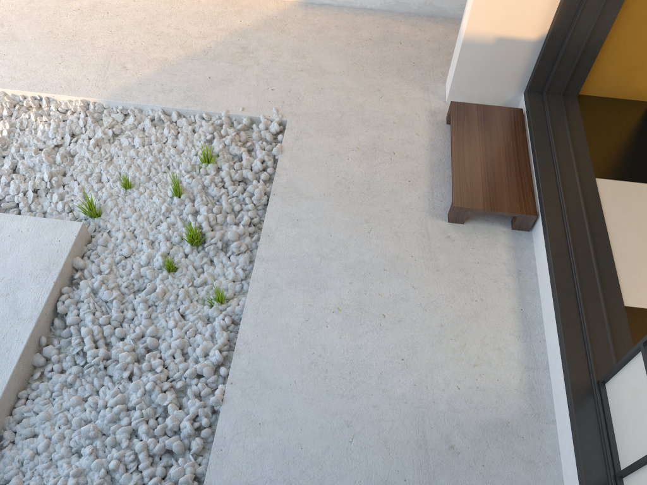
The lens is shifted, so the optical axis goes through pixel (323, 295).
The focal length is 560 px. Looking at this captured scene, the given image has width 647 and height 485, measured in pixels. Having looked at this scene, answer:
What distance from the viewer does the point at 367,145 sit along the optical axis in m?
2.66

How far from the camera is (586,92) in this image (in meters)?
2.72

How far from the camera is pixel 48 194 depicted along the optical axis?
241cm

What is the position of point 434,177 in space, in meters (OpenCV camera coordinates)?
(0.51, -0.54, 2.56)

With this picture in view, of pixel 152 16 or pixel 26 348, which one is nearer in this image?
pixel 26 348

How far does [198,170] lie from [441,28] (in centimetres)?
175

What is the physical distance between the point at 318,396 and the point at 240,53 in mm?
2043

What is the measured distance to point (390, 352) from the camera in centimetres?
204

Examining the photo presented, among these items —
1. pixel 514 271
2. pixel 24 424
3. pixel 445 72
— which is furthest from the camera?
pixel 445 72

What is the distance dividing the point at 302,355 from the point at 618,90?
204 cm

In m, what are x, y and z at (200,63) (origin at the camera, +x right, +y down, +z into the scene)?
(-0.65, -1.23, 2.97)

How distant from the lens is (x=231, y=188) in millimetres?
2448

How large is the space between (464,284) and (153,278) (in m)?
1.23

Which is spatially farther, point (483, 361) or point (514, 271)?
point (514, 271)

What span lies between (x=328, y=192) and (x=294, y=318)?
0.68 metres

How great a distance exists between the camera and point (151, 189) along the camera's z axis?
8.11 ft

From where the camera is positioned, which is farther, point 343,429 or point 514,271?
point 514,271

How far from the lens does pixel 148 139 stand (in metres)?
2.64

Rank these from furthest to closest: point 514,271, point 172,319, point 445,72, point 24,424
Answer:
1. point 445,72
2. point 514,271
3. point 172,319
4. point 24,424

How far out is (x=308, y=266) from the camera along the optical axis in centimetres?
224

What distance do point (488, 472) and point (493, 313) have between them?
62 cm

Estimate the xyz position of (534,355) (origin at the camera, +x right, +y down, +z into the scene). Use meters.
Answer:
(0.78, 0.22, 2.06)

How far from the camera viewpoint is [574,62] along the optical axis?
8.38 feet
